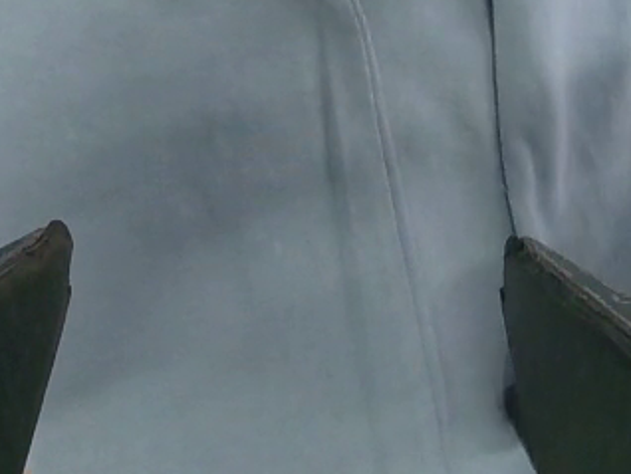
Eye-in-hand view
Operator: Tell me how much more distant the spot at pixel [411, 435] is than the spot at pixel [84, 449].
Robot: 4.4 cm.
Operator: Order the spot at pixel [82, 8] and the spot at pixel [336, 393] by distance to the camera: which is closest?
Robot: The spot at pixel [82, 8].
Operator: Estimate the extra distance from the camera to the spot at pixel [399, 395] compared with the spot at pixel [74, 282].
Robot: 5.0 cm.
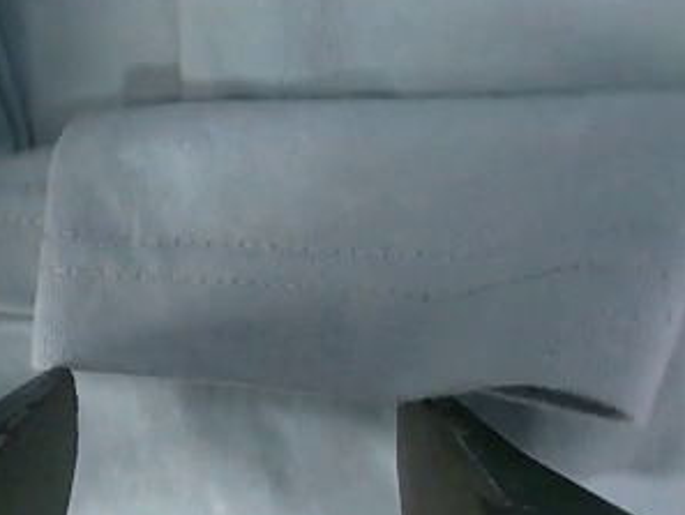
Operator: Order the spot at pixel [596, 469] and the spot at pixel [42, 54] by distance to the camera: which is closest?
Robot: The spot at pixel [596, 469].
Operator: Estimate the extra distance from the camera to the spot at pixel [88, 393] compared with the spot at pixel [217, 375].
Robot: 2.2 cm.
